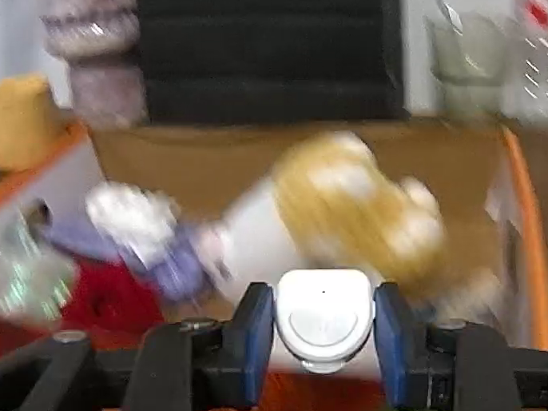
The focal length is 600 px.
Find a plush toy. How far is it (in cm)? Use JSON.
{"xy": [323, 206], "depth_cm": 30.0}
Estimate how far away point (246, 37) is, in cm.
55.0
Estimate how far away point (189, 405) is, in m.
0.070
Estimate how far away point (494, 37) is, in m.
0.578
